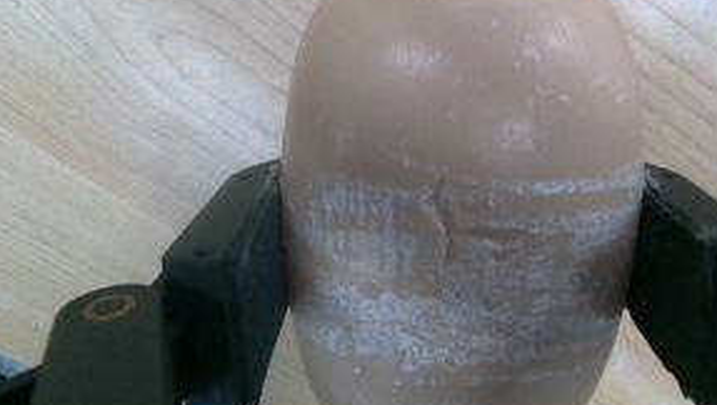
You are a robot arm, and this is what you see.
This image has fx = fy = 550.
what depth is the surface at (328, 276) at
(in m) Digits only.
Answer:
0.083
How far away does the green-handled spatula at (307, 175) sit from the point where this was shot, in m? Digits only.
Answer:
Not visible.
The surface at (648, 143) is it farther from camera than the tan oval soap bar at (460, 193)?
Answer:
Yes.
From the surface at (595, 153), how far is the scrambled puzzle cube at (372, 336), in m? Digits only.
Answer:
Scrambled puzzle cube not found.
